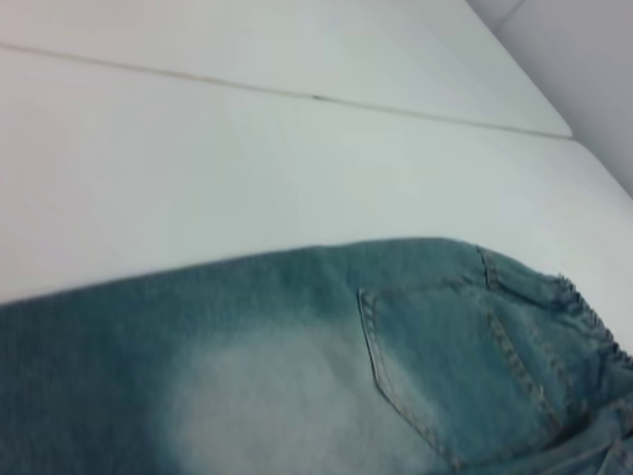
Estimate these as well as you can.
Q: How far do you reckon the spot at (x=618, y=284) is from the spot at (x=478, y=341) (mm)? Roughly is fine. Format: JSON
A: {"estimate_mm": 273}
Q: How far do you reckon the spot at (x=577, y=384) is from the spot at (x=295, y=469) (mm)? Roughly is fine. Format: JSON
A: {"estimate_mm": 256}
Q: How far do you reckon the spot at (x=260, y=81) is from the spot at (x=45, y=419) (mm)? Roughly is fine. Format: JSON
A: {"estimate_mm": 313}
Q: Compute the depth of the spot at (x=478, y=341) in camera coordinates. Give it in mm. Roughly is fine. Format: JSON
A: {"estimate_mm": 458}
Q: Determine whether the spot at (x=295, y=469) is positioned at a distance of less than 510 mm from the camera. Format: JSON
A: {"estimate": true}
Q: Determine whether the spot at (x=611, y=233) or the spot at (x=260, y=81) is closer to the camera. Format: JSON
A: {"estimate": "spot at (x=260, y=81)"}
Q: Which is farther away in this picture, the spot at (x=577, y=384) or the spot at (x=45, y=419)? Format: JSON
A: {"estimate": "spot at (x=577, y=384)"}
